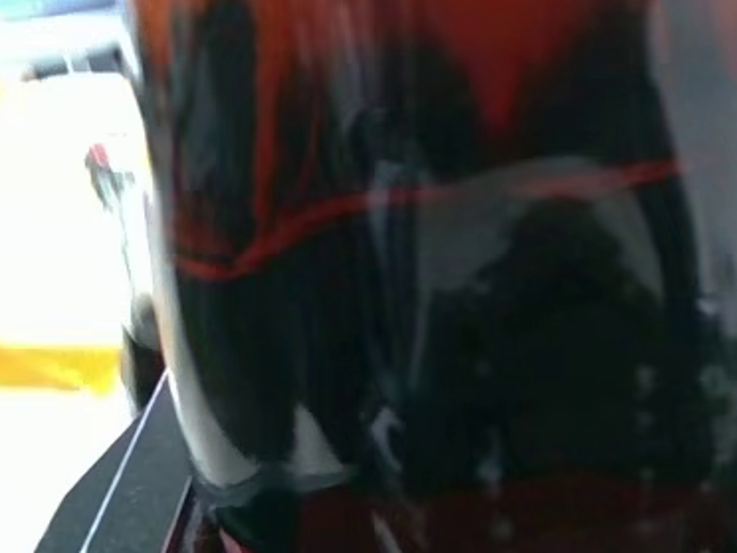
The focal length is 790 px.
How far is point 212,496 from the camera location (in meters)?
0.06

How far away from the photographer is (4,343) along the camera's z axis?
34.6 centimetres

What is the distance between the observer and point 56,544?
62 millimetres

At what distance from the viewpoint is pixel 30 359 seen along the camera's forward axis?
350 mm

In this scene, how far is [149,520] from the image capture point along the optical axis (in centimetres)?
6.3
